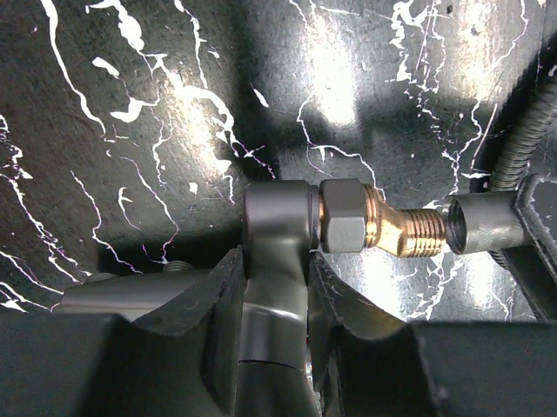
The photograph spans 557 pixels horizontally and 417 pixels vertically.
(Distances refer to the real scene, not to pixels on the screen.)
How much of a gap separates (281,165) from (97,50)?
0.098 meters

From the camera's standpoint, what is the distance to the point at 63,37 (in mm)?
141

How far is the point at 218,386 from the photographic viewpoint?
7.2 cm

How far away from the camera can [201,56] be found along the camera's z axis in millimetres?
148

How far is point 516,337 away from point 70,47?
177 mm

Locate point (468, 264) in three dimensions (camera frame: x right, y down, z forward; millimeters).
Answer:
(127, 36, 227)

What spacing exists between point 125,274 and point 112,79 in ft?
0.384

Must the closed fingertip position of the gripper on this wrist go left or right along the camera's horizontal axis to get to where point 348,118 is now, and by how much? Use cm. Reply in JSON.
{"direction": "right", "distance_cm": 3.6}

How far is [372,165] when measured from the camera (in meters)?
0.183

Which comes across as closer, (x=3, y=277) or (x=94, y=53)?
(x=94, y=53)

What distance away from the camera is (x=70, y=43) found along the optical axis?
14.2 centimetres

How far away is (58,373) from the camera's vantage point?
31 mm

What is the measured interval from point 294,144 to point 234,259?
0.245ft

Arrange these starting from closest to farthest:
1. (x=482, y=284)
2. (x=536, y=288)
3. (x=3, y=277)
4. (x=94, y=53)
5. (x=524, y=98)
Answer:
(x=536, y=288), (x=94, y=53), (x=524, y=98), (x=3, y=277), (x=482, y=284)

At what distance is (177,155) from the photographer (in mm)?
172

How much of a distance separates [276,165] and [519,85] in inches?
4.97

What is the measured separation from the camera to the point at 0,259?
0.198 meters

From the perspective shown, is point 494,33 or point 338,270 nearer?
point 494,33

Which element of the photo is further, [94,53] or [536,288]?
[94,53]

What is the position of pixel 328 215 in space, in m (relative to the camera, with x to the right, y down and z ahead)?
(0.017, 0.001, 0.120)

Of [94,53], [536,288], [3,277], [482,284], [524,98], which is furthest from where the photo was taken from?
[482,284]

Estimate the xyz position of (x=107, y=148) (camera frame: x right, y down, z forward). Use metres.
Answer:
(-0.085, -0.032, 0.167)

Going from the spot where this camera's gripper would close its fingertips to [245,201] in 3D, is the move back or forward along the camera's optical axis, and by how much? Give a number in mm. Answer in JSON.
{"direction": "back", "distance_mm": 24}

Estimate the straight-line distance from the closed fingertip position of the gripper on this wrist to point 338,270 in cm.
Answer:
8.5

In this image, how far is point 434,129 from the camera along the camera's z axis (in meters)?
0.174

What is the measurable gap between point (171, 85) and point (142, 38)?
2.1cm

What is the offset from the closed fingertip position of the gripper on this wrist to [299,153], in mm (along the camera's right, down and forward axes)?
(12, -50, 27)
